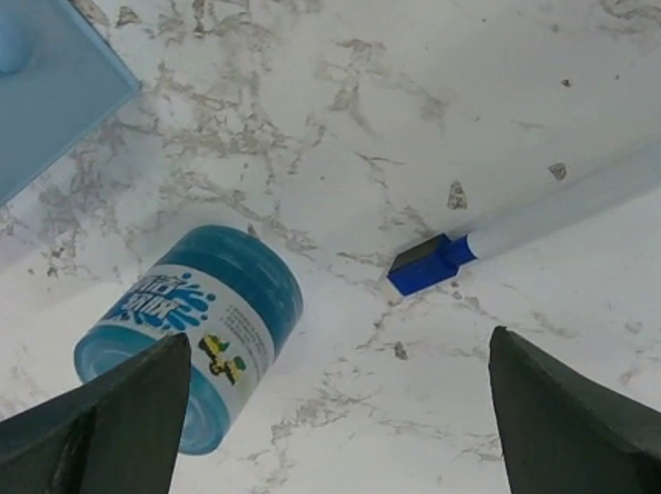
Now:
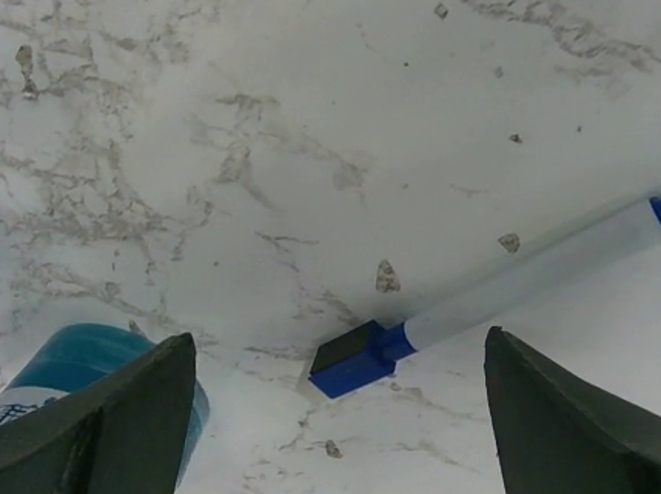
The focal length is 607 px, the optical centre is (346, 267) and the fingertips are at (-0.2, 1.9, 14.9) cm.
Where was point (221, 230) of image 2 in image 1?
[329, 149]
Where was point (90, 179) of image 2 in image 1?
[233, 103]
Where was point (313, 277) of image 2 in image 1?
[398, 193]
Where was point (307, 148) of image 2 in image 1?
[402, 84]
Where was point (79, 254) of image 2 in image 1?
[216, 165]
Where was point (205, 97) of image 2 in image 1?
[329, 41]
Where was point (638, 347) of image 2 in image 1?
out of view
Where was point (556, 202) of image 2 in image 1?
[596, 137]
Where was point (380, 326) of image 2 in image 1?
[448, 239]
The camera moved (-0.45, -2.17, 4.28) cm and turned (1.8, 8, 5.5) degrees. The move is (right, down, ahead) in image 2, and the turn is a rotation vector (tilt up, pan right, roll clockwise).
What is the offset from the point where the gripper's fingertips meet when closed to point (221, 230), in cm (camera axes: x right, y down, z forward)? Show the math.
Same point in image 1: (329, 149)
Lens distortion: small
Corrected for the turn = (329, 149) rotated by (-1.8, -8, -5.5) degrees = (233, 173)
Parallax in y = 173 − 230 = -57 px
Pixels from centre = 173 − 267 = -94 px
Depth = (focal length × move down − pixels from centre × move ahead) ÷ parallax = (607 × (-2.17) − (-94) × 4.28) ÷ (-57) = (-1317.19 − (-402.32)) ÷ (-57) = -914.87 ÷ (-57) = 16.1 cm
Right of the camera = (x − centre x) × depth ÷ focal length = (221 − 346) × 16.1 ÷ 607 = -3.3 cm
Down from the camera = (y − centre y) × depth ÷ focal length = (230 − 267) × 16.1 ÷ 607 = -1.0 cm
Offset = (right, down, depth) − fingertips = (-3.3, -1.0, 16.1) − (-0.2, 1.9, 14.9) = (-3.1, -2.9, 1.2) cm
Between the fingers? no
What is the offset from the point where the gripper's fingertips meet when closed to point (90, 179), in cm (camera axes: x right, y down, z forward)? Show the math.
Same point in image 1: (233, 103)
Lens distortion: small
Corrected for the turn = (233, 103) rotated by (-1.8, -8, -5.5) degrees = (129, 133)
Parallax in y = 133 − 179 = -46 px
Pixels from centre = 133 − 267 = -134 px
Depth = (focal length × move down − pixels from centre × move ahead) ÷ parallax = (607 × (-2.17) − (-134) × 4.28) ÷ (-46) = (-1317.19 − (-573.52)) ÷ (-46) = -743.67 ÷ (-46) = 16.2 cm
Right of the camera = (x − centre x) × depth ÷ focal length = (90 − 346) × 16.2 ÷ 607 = -6.8 cm
Down from the camera = (y − centre y) × depth ÷ focal length = (179 − 267) × 16.2 ÷ 607 = -2.3 cm
Offset = (right, down, depth) − fingertips = (-6.8, -2.3, 16.2) − (-0.2, 1.9, 14.9) = (-6.6, -4.2, 1.3) cm
Between the fingers? no
